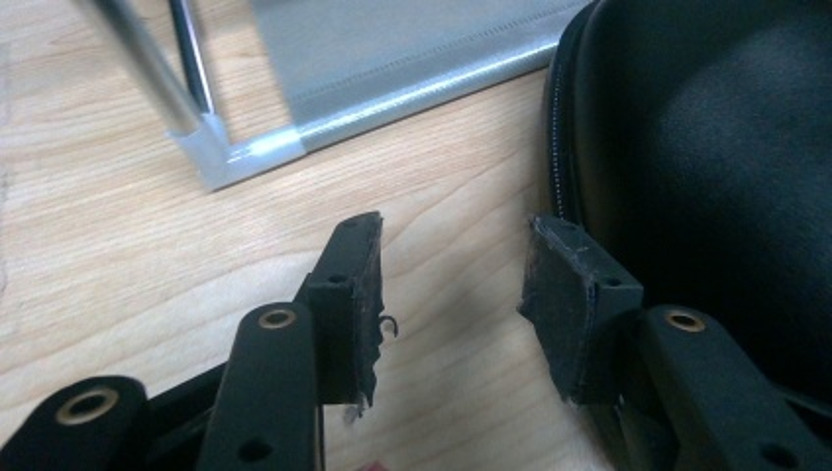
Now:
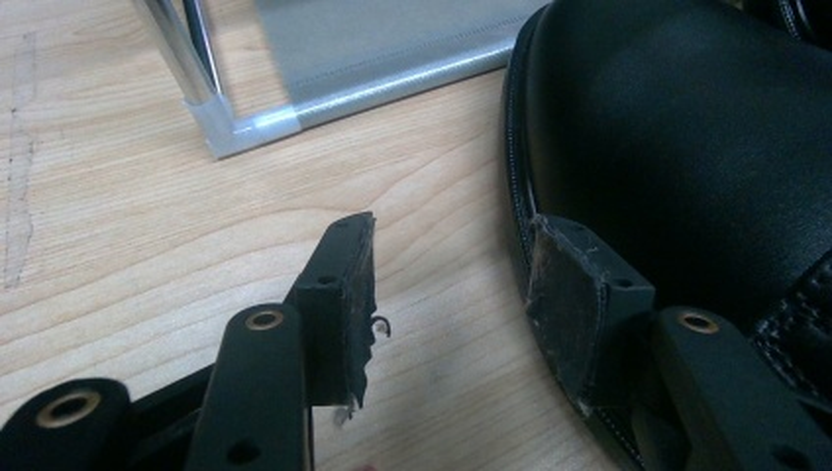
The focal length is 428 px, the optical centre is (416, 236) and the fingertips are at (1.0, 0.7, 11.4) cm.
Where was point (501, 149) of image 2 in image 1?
[542, 162]
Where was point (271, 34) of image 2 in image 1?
[269, 38]
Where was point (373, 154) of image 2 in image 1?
[390, 180]
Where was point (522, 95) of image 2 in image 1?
[570, 100]
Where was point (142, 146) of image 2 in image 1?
[127, 176]
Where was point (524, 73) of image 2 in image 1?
[572, 75]
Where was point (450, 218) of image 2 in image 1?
[482, 261]
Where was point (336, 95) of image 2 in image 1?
[344, 112]
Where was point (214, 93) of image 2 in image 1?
[202, 118]
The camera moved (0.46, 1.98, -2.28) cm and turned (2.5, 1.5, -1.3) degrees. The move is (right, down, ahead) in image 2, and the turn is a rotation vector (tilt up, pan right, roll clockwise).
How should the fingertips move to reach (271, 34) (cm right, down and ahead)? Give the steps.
Match in image 1: (269, 38)
Lens distortion: small
Corrected for the turn = (269, 38) rotated by (-2.5, -1.5, 1.3) degrees = (264, 55)
Shift in y = 55 - 34 = 21 px
Pixels from centre = 55 - 236 = -181 px
Depth = (focal length × move down - pixels from centre × move ahead) / shift = (428 × 1.98 - (-181) × (-2.28)) / 21 = (847.44 - 412.68) / 21 = 434.76 / 21 = 20.7 cm
Right of the camera ≈ -7.1 cm
Down from the camera ≈ -9.9 cm
Offset = (right, down, depth) - fingertips = (-7.1, -9.9, 20.7) - (1.0, 0.7, 11.4) = (-8.1, -10.6, 9.3) cm
Would the fingertips close on that exact spot? no
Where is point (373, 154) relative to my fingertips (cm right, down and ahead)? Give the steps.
Match in image 1: (390, 180)
Lens distortion: small
Corrected for the turn = (390, 180) rotated by (-2.5, -1.5, 1.3) degrees = (380, 198)
Shift in y = 198 - 154 = 44 px
Pixels from centre = 198 - 236 = -38 px
Depth = (focal length × move down - pixels from centre × move ahead) / shift = (428 × 1.98 - (-38) × (-2.28)) / 44 = (847.44 - 86.64) / 44 = 760.8 / 44 = 17.3 cm
Right of the camera = (x - centre x) × depth / focal length = (373 - 416) × 17.3 / 428 = -1.7 cm
Down from the camera = (y - centre y) × depth / focal length = (154 - 236) × 17.3 / 428 = -3.3 cm
Offset = (right, down, depth) - fingertips = (-1.7, -3.3, 17.3) - (1.0, 0.7, 11.4) = (-2.7, -4.0, 5.9) cm
Would the fingertips close on that exact spot? no
